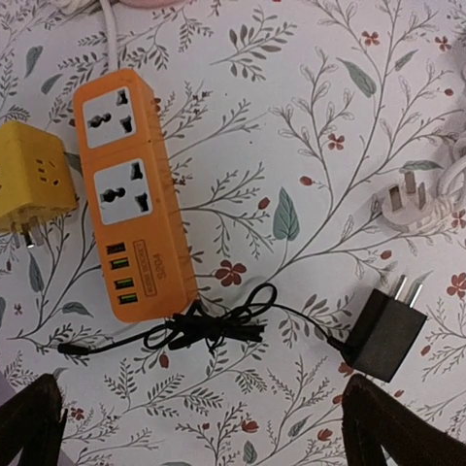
> Would pushing the yellow plastic cube adapter at (16, 182) to the right, as seen from the camera, move it toward the orange rectangular power strip at (127, 172)?
yes
> If the orange rectangular power strip at (127, 172) were pushed to the right in the image, would it end up nearer the photo's centre?
yes
> If only the left half of the picture were blacked out, would the yellow plastic cube adapter at (16, 182) be mostly blacked out too?
yes
